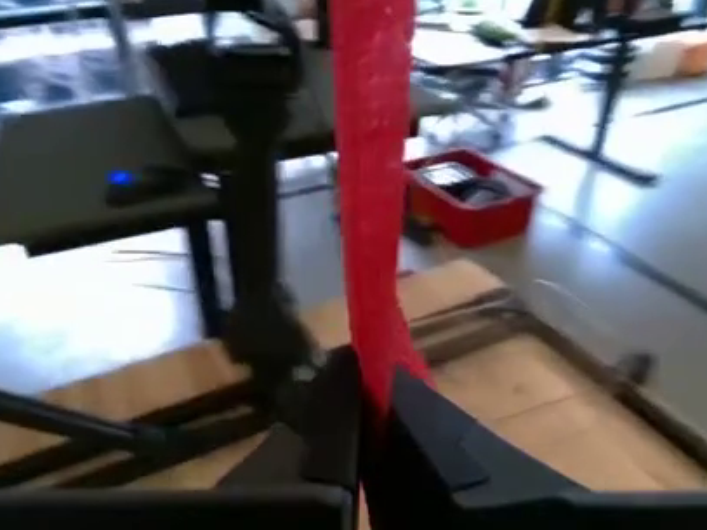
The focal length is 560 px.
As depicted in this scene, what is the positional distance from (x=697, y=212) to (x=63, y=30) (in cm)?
326.4

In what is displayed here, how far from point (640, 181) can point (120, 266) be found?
8.532ft

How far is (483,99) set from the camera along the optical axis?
3689 mm

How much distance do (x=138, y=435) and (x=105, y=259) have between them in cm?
201.3

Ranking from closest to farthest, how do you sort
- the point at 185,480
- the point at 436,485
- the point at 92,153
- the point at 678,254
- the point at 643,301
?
the point at 436,485, the point at 185,480, the point at 92,153, the point at 643,301, the point at 678,254

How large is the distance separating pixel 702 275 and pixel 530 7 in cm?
130.5

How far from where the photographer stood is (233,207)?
0.546 m

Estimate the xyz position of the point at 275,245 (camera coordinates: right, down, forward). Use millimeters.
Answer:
(-80, -19, 565)

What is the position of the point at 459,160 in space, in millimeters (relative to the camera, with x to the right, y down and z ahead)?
(531, -528, 2914)

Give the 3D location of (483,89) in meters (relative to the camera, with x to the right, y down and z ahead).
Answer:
(0.817, -1.112, 3.653)

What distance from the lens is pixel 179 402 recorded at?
25.99 inches

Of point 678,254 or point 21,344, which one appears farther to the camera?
point 678,254

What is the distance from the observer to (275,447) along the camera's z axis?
0.218 ft

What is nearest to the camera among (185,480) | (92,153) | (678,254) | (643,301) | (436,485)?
(436,485)

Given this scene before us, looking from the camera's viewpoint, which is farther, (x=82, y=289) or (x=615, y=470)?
(x=82, y=289)

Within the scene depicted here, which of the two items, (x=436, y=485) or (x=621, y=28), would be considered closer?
(x=436, y=485)

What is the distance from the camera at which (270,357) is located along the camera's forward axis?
0.594m

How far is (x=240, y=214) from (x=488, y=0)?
146.09 inches

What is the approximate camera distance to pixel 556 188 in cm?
298.1

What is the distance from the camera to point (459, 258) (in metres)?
2.435

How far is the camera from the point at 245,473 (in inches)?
2.39

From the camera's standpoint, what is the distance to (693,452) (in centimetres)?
62.0

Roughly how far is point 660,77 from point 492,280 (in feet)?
14.238
